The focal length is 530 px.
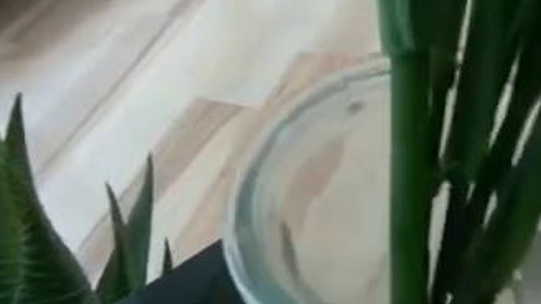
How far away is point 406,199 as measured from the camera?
0.075 metres

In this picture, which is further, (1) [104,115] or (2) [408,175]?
(1) [104,115]

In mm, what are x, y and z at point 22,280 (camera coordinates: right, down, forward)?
(-49, 26, 113)

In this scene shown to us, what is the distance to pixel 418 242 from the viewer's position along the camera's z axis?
0.078 meters

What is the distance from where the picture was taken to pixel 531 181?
69mm

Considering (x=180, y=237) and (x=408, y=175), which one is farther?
(x=180, y=237)

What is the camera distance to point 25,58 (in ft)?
1.165

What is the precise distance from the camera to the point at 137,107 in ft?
0.983

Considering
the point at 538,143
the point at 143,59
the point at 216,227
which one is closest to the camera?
the point at 538,143

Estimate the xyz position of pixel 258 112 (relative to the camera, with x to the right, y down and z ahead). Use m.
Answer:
(-0.005, -0.020, 0.274)

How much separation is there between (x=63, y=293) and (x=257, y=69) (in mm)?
196

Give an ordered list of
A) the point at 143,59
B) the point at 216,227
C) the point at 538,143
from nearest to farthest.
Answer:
the point at 538,143 → the point at 216,227 → the point at 143,59

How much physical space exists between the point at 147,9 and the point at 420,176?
1.029 ft

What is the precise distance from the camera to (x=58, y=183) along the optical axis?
0.921 feet

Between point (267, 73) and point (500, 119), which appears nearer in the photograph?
point (500, 119)

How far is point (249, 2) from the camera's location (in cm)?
33.2

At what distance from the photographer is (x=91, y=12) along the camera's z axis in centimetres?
36.9

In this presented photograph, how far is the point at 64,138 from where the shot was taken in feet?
0.982

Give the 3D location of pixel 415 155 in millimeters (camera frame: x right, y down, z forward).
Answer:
(20, 0, 72)

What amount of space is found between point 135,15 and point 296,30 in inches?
4.43

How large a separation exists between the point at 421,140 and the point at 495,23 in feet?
0.059
